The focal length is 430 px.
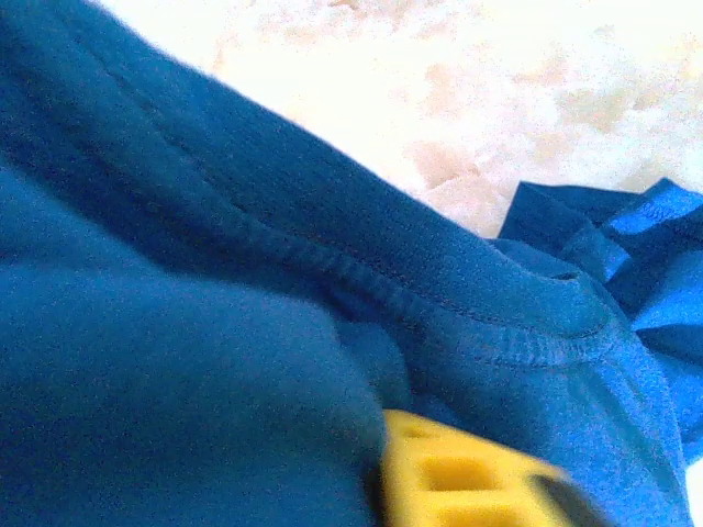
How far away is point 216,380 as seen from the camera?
6.1 cm

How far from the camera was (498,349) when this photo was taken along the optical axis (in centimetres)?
10.7

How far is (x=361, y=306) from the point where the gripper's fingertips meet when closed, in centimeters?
2.9

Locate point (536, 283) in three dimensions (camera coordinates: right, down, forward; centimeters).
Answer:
(5.0, 0.4, 11.7)

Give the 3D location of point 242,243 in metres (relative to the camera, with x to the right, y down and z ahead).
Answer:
(-0.025, -0.006, 0.099)

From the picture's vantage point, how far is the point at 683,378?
0.188m

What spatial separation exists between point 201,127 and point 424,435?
0.079 metres

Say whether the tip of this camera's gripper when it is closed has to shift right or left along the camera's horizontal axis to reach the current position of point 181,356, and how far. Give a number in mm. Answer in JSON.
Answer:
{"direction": "left", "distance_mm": 24}

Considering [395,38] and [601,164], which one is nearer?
[601,164]

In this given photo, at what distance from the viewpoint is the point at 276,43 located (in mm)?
356

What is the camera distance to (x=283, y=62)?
34.8cm

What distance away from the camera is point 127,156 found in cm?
9.1

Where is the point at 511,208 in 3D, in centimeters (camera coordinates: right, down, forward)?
(8.8, -3.3, 23.8)

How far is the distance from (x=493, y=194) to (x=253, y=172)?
187 millimetres

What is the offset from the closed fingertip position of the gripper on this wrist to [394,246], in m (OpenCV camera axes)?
(0.010, -0.041, 0.011)

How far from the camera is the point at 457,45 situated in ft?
0.920

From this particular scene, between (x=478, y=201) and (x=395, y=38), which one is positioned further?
(x=395, y=38)

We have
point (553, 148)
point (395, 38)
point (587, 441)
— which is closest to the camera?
point (587, 441)

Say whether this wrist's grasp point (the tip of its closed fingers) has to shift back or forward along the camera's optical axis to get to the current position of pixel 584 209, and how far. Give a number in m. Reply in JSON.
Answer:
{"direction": "forward", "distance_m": 0.126}

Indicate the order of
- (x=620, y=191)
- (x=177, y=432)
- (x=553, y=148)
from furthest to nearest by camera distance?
1. (x=553, y=148)
2. (x=620, y=191)
3. (x=177, y=432)

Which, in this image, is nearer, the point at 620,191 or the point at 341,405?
the point at 341,405

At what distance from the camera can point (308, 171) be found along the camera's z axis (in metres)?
0.099

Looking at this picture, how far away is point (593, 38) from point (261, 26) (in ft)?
0.854

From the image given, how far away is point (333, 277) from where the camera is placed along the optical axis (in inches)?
4.08

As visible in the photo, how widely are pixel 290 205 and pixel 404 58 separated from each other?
0.798 ft

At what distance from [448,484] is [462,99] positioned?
0.251 metres

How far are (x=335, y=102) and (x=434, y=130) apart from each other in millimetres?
83
